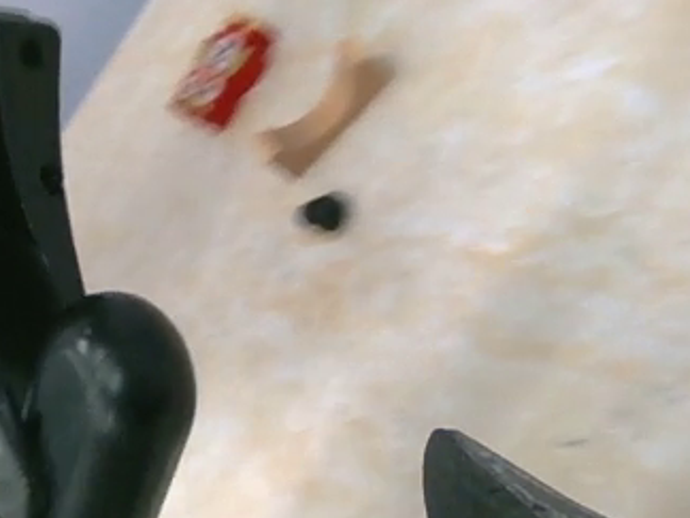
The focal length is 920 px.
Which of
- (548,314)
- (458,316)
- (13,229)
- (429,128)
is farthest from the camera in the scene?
(429,128)

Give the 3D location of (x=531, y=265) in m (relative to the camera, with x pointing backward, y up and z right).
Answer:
(-0.404, -0.003, 0.076)

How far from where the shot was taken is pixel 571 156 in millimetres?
416

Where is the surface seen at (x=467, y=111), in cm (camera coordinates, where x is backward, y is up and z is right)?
(-46.5, 7.0, 5.7)

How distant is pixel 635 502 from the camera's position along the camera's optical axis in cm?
33.3

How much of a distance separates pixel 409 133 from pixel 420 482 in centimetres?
18.3

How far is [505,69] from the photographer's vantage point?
462 mm

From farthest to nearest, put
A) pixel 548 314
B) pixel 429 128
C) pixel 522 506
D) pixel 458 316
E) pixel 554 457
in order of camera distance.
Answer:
1. pixel 429 128
2. pixel 458 316
3. pixel 548 314
4. pixel 554 457
5. pixel 522 506

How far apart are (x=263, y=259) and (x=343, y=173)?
0.064 m

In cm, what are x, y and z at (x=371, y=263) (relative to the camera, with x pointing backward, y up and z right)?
(-45.9, -0.3, 1.1)

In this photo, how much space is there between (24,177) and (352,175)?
0.939 ft

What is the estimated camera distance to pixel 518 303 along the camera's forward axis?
0.399 m

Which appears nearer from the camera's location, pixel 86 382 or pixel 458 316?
pixel 86 382

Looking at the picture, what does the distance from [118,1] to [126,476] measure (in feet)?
2.174

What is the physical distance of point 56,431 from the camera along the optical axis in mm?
180

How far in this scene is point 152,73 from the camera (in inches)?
26.62

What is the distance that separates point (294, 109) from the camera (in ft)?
1.805

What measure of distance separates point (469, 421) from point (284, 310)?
13.3cm

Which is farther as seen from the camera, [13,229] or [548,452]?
[548,452]

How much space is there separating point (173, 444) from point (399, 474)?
8.98 inches

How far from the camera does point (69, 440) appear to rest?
6.98 inches

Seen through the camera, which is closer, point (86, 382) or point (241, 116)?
point (86, 382)

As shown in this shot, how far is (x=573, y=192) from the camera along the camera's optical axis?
0.406m
